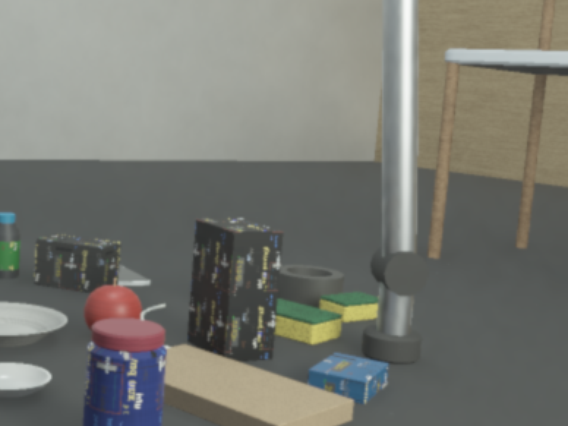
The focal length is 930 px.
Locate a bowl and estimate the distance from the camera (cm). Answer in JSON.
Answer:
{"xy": [8, 379], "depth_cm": 100.0}

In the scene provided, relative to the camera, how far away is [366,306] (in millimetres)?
1457

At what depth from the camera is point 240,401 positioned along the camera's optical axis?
0.951 metres

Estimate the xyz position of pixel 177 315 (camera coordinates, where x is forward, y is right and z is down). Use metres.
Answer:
(1.376, -0.157, 0.152)

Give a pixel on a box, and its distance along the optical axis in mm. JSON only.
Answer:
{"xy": [349, 376], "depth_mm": 1061}

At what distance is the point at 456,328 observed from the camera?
146.1cm

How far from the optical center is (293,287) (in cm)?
150.8

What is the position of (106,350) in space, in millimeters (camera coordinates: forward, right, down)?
(820, -158, 122)

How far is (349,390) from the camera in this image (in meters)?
1.059

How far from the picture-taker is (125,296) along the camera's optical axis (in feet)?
3.921

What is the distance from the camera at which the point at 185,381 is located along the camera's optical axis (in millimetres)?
998

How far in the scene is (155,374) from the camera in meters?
0.832
